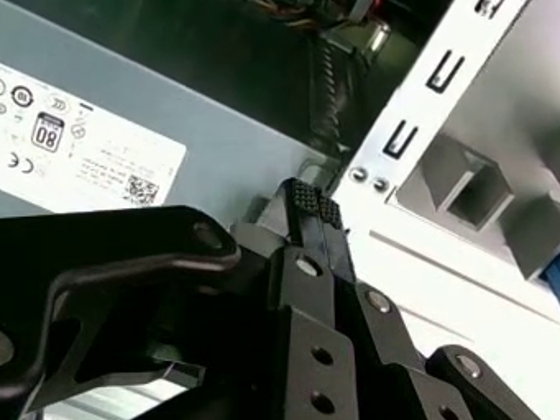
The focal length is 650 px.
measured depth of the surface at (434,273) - 416 millimetres
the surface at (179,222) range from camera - 113 millimetres
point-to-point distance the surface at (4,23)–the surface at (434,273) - 302 millimetres
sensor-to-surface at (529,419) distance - 108 millimetres
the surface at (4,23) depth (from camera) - 191 millimetres
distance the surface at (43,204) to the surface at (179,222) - 122 millimetres
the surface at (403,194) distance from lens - 383 millimetres
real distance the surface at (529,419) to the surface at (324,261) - 49 millimetres
